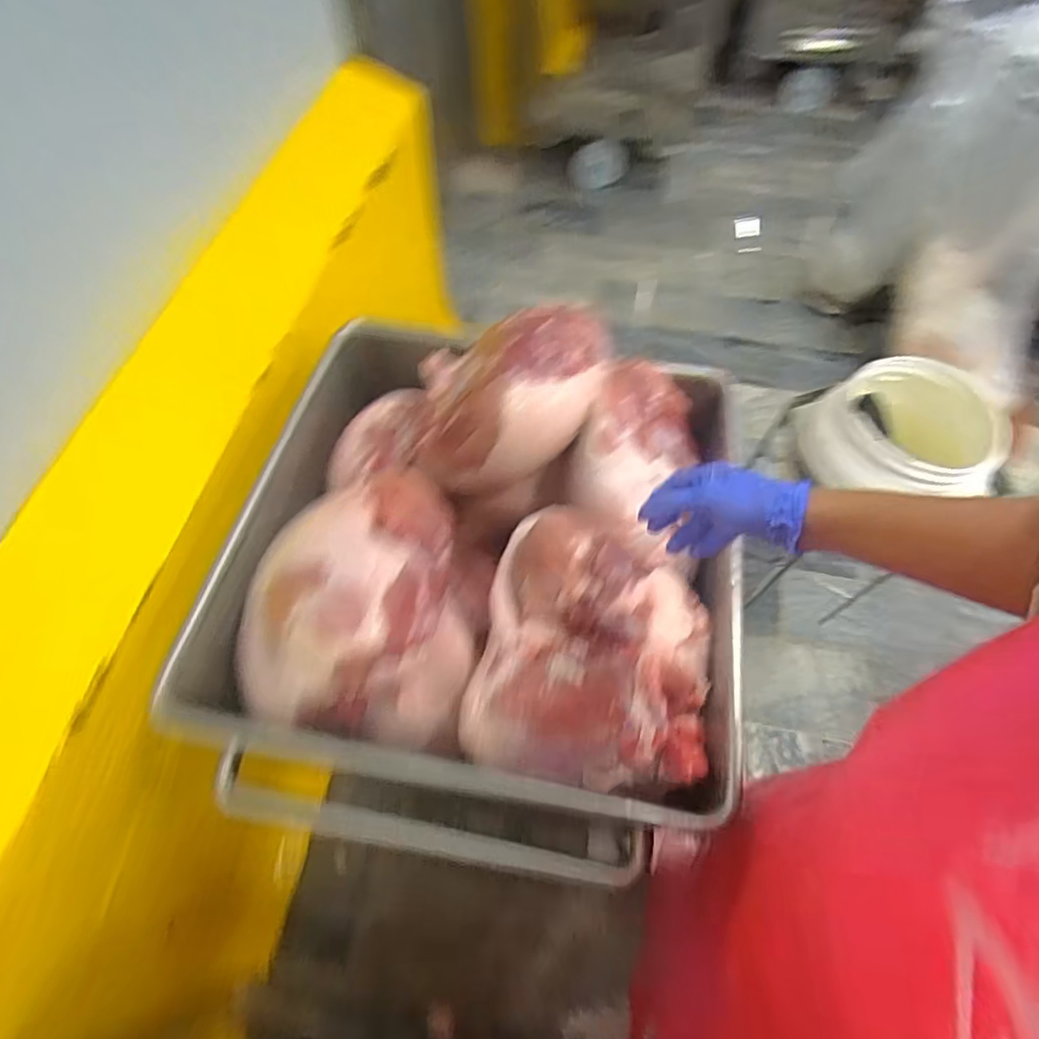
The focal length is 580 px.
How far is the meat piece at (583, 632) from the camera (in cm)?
68.0
